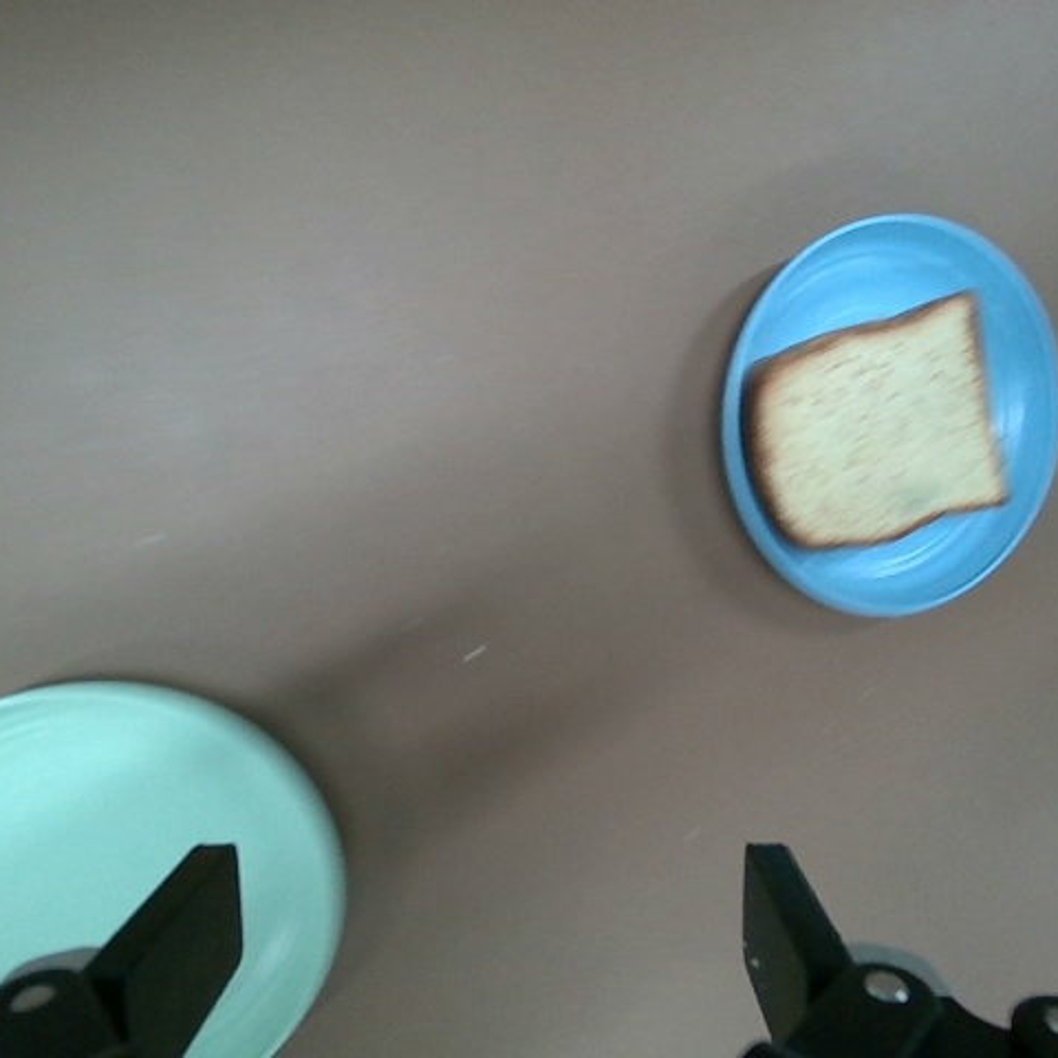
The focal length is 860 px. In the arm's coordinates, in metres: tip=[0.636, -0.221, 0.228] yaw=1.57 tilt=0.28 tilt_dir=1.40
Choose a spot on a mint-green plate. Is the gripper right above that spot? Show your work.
Mint-green plate: at (58, 847)
Spot straight below the gripper: (387, 610)
Gap right in the image ≈ -0.141 m
Gap up in the image ≈ -0.087 m
Image right, in the arm's axes = (cos(yaw), sin(yaw)) = (cos(1.57), sin(1.57)) = (0.001, 1.000)
Image up, in the arm's axes = (-sin(yaw), cos(yaw)) = (-1.000, 0.001)
Move = gap right * image right + gap up * image up = -0.141 * (0.001, 1.000) + (-0.087) * (-1.000, 0.001) = (0.087, -0.141) m
Goal = tip + move = (0.636, -0.221) + (0.087, -0.141) = (0.723, -0.362) m
Distance to move = sqrt(0.087^2 + (-0.141)^2) = 0.166 m
Lined up (within 0.02 m)? 0.166 >= 0.02, so no
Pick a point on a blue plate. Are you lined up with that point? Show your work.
Blue plate: at (860, 278)
Spot straight below the gripper: (387, 610)
Gap right in the image ≈ 0.243 m
Gap up in the image ≈ 0.153 m
Image right, in the arm's axes = (cos(yaw), sin(yaw)) = (cos(1.57), sin(1.57)) = (0.001, 1.000)
Image up, in the arm's axes = (-sin(yaw), cos(yaw)) = (-1.000, 0.001)
Move = gap right * image right + gap up * image up = 0.243 * (0.001, 1.000) + 0.153 * (-1.000, 0.001) = (-0.153, 0.243) m
Goal = tip + move = (0.636, -0.221) + (-0.153, 0.243) = (0.483, 0.022) m
Distance to move = sqrt((-0.153)^2 + 0.243^2) = 0.287 m
Lined up (within 0.02 m)? 0.287 >= 0.02, so no
